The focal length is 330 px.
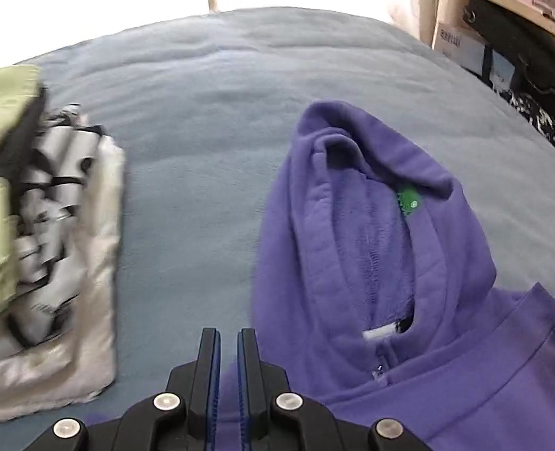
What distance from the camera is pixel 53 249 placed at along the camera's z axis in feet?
0.626

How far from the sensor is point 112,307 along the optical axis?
0.255 meters

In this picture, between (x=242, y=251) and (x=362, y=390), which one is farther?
(x=242, y=251)

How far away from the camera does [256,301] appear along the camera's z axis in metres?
0.268

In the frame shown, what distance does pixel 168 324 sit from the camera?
0.257 meters

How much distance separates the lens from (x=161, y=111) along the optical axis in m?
0.469

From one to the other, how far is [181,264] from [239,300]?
68mm

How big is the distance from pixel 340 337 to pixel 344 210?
0.417 feet

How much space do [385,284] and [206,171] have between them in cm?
23.6

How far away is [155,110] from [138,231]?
0.247 m

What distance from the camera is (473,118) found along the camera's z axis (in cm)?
55.8

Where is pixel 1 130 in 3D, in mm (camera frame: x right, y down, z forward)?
(-216, -84, 188)

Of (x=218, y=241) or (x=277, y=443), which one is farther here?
(x=218, y=241)

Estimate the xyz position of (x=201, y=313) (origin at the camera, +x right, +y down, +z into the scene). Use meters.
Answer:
(-0.063, 0.074, 0.266)

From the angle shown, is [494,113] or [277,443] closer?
[277,443]

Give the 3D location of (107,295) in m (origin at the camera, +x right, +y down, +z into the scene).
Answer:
(-0.147, 0.060, 0.255)

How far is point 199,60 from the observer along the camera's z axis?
23.89 inches

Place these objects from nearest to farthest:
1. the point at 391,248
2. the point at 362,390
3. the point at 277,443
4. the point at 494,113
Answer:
the point at 277,443 < the point at 362,390 < the point at 391,248 < the point at 494,113

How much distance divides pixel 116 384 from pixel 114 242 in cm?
13.6

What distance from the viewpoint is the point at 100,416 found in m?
0.198

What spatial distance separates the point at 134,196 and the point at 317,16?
918 mm

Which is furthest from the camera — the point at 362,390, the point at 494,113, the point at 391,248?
the point at 494,113

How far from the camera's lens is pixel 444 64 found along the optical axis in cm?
75.7
